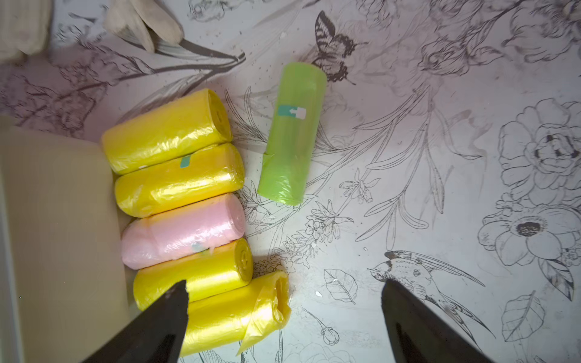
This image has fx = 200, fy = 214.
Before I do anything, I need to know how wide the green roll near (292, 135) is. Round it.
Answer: approximately 5 centimetres
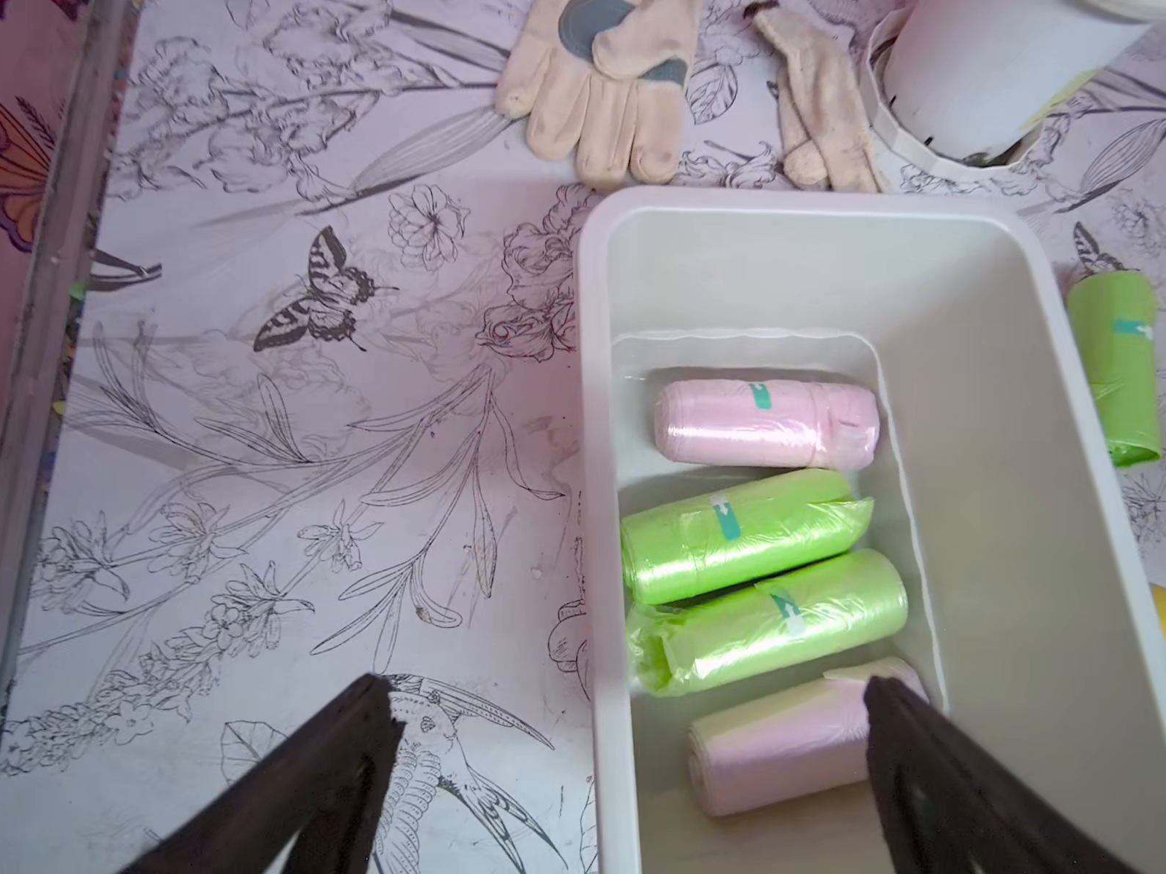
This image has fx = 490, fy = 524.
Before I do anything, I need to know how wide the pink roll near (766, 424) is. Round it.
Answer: approximately 5 centimetres
